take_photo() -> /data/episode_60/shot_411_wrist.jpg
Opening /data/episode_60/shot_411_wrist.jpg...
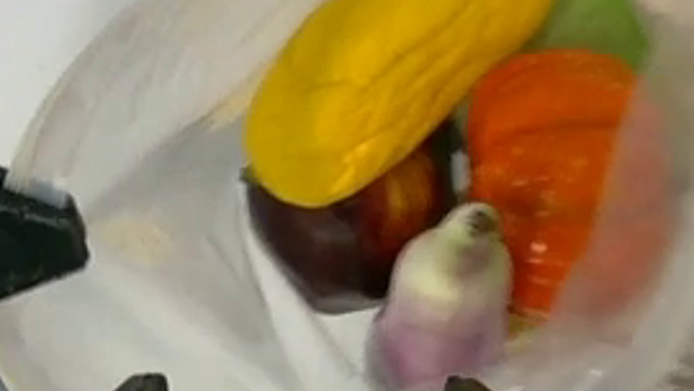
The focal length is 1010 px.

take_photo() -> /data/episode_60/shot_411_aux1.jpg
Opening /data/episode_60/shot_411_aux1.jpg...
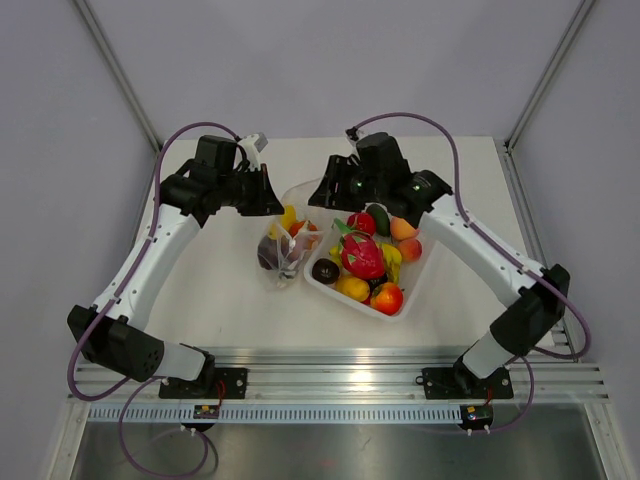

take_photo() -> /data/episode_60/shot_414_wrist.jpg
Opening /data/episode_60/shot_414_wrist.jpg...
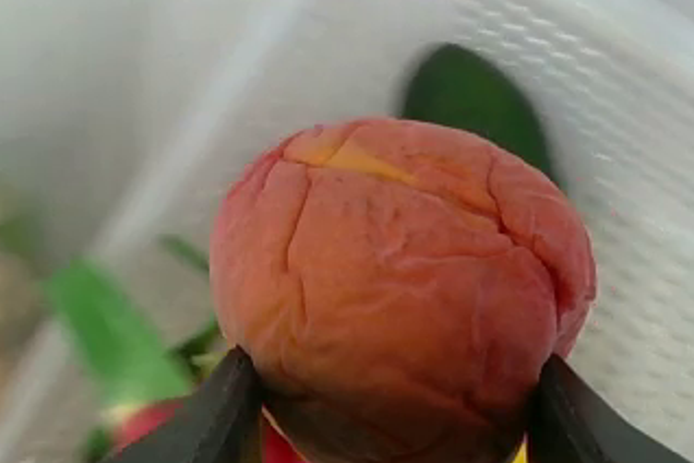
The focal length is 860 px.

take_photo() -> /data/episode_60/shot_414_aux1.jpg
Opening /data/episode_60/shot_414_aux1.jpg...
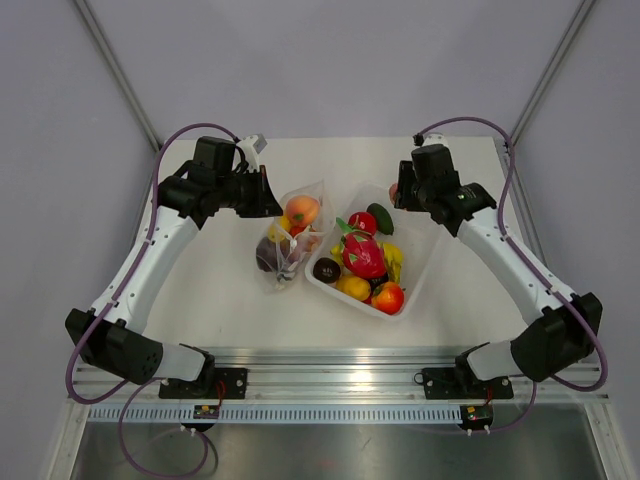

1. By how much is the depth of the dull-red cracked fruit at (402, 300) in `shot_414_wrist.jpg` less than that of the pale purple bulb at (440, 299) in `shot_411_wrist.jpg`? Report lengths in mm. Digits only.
132
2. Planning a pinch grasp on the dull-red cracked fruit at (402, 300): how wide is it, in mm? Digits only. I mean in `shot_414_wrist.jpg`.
57
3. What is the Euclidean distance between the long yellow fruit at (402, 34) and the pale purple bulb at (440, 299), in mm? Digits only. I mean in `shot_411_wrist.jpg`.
83
